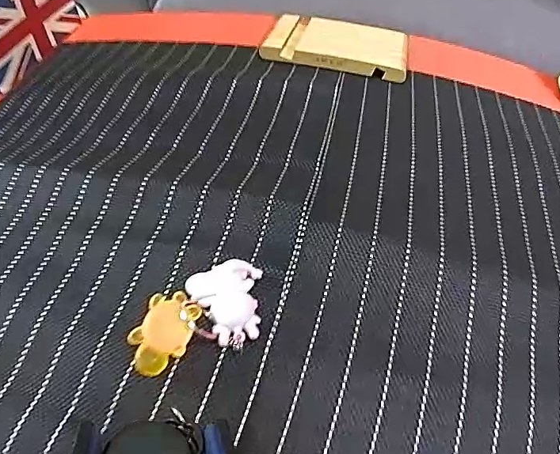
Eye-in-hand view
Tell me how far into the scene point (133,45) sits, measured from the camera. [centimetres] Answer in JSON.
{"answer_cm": 45.4}
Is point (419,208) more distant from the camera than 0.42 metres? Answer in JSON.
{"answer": false}
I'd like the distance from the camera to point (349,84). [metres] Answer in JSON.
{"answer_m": 0.394}
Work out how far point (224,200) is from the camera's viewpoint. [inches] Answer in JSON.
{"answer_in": 11.4}
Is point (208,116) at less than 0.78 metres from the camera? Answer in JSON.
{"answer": true}
